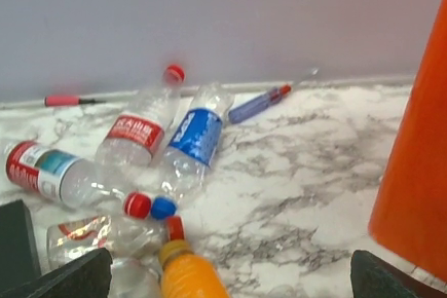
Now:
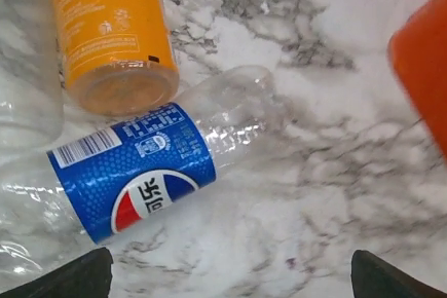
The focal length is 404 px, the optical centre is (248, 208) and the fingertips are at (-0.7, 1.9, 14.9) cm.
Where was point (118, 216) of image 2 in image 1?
out of view
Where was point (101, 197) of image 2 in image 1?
out of view
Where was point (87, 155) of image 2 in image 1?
out of view
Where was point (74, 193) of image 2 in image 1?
out of view
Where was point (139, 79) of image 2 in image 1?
out of view
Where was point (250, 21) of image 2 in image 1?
[273, 258]
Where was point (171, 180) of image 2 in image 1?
out of view
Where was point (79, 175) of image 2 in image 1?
out of view
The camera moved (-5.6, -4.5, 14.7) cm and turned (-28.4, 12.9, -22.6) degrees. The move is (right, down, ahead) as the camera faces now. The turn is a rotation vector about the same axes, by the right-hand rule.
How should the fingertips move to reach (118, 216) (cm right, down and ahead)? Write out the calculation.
Same point in image 1: out of view, so can't triangulate
Depth ~ 21.1 cm
Right of the camera = (x - centre x) * depth / focal length = (118 - 248) * 21.1 / 404 = -6.8 cm
Down from the camera = (y - centre y) * depth / focal length = (216 - 208) * 21.1 / 404 = 0.4 cm
From the fingertips = (right, down, depth) - fingertips = (-6.8, 0.4, 21.1) - (-0.7, 1.9, 14.9) = (-6.1, -1.5, 6.2) cm
Is that point where the fingertips would close? no
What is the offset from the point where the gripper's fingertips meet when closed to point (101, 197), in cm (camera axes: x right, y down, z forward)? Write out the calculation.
Same point in image 1: out of view, so can't triangulate
Depth ~ 20.3 cm
Right of the camera = (x - centre x) * depth / focal length = (101 - 248) * 20.3 / 404 = -7.4 cm
Down from the camera = (y - centre y) * depth / focal length = (197 - 208) * 20.3 / 404 = -0.6 cm
From the fingertips = (right, down, depth) - fingertips = (-7.4, -0.6, 20.3) - (-0.7, 1.9, 14.9) = (-6.7, -2.5, 5.4) cm
Is that point where the fingertips would close? no
